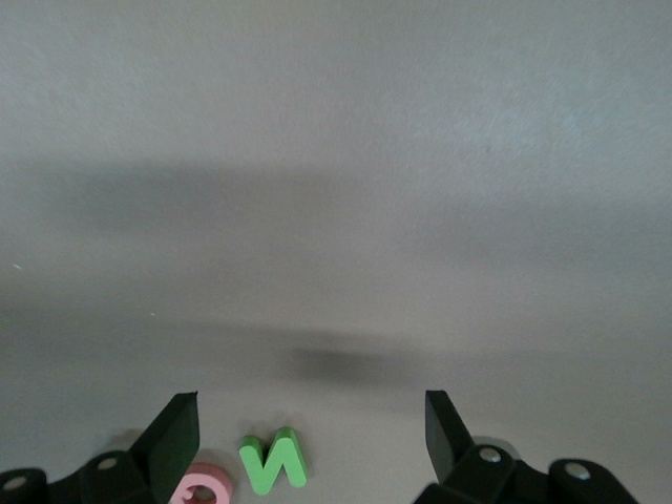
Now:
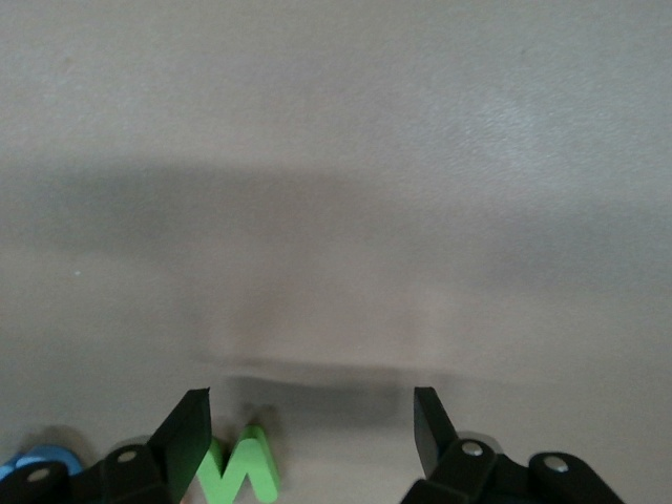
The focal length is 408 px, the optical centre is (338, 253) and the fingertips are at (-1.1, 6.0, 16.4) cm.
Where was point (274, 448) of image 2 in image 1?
[303, 444]
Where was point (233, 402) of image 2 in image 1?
[271, 410]
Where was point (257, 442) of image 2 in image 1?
[290, 440]
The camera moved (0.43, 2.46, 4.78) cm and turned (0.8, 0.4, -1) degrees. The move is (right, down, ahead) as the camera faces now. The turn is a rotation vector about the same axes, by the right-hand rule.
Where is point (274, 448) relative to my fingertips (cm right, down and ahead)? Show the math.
In image 1: (303, 444)
Lens distortion: small
Without the rotation = (303, 444) rotated by (-0.8, -0.4, 1) degrees = (296, 450)
Disparity in x = 296 - 274 = 22 px
Pixels from centre = 296 - 338 = -42 px
Depth = (focal length * move right - pixels from centre * move ahead) / disparity = (408 * 0.43 - (-42) * 4.78) / 22 = (175.44 - (-200.76)) / 22 = 376.2 / 22 = 17.1 cm
Right of the camera = (x - centre x) * depth / focal length = (274 - 338) * 17.1 / 408 = -2.7 cm
Down from the camera = (y - centre y) * depth / focal length = (448 - 253) * 17.1 / 408 = 8.2 cm
From the fingertips = (right, down, depth) - fingertips = (-2.7, 8.2, 17.1) - (-1.1, 6.0, 16.4) = (-1.6, 2.2, 0.7) cm
If I closed now, would that point be between the fingertips? no
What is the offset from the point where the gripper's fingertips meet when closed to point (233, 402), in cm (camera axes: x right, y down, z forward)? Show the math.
In image 1: (271, 410)
Lens distortion: small
Without the rotation = (271, 410) rotated by (-0.8, -0.4, 1) degrees = (265, 416)
Disparity in x = 265 - 233 = 32 px
Pixels from centre = 265 - 338 = -73 px
Depth = (focal length * move right - pixels from centre * move ahead) / disparity = (408 * 0.43 - (-73) * 4.78) / 32 = (175.44 - (-348.94)) / 32 = 524.38 / 32 = 16.4 cm
Right of the camera = (x - centre x) * depth / focal length = (233 - 338) * 16.4 / 408 = -4.2 cm
Down from the camera = (y - centre y) * depth / focal length = (402 - 253) * 16.4 / 408 = 6.0 cm
From the fingertips = (right, down, depth) - fingertips = (-4.2, 6.0, 16.4) - (-1.1, 6.0, 16.4) = (-3.1, 0.0, 0.0) cm
If I closed now, would that point be between the fingertips? maybe
